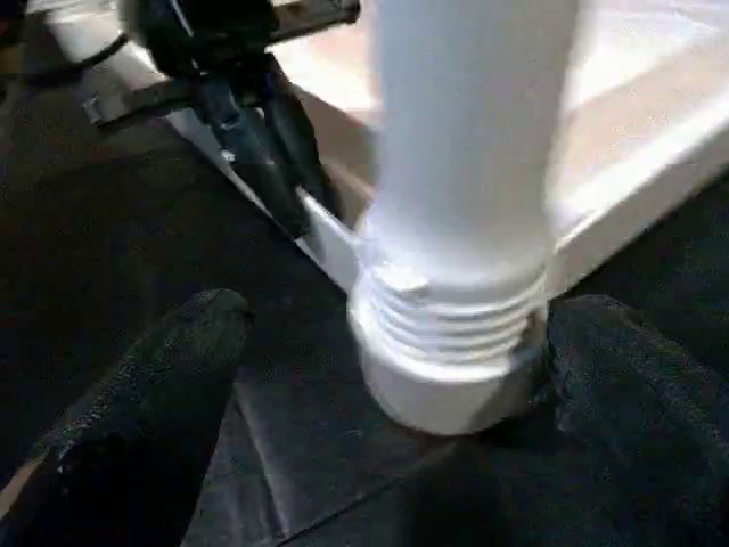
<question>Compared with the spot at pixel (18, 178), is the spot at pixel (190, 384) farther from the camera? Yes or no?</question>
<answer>No.</answer>
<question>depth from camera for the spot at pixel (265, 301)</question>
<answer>About 8.8 in.</answer>
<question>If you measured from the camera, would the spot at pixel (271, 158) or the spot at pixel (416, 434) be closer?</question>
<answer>The spot at pixel (416, 434).</answer>
